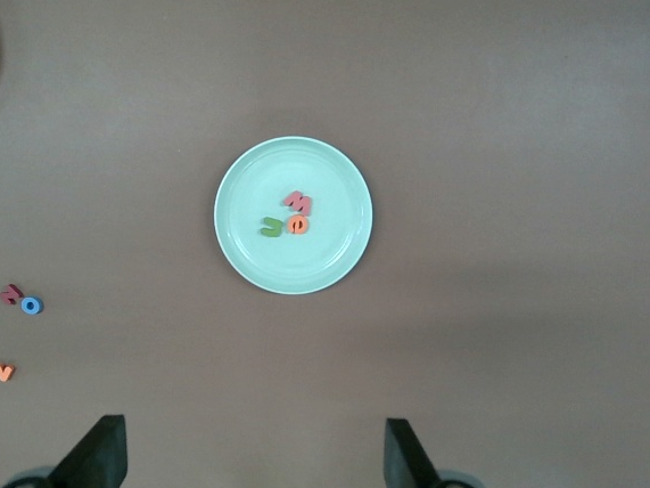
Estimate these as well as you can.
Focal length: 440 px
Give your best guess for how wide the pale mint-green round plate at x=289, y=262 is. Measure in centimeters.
19.8 centimetres
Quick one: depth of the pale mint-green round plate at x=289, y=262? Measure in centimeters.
58.7 centimetres
